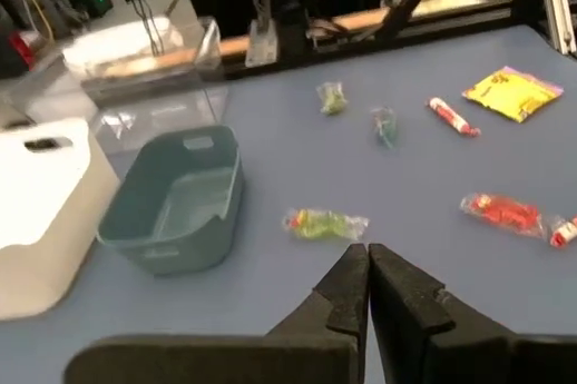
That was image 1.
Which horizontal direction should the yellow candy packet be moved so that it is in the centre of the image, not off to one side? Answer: Left.
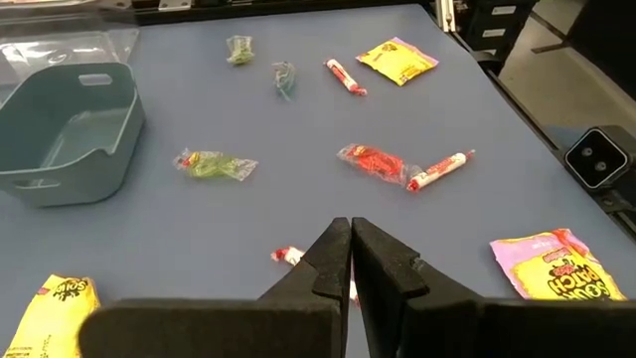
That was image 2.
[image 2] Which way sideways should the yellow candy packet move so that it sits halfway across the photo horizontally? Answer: Right.
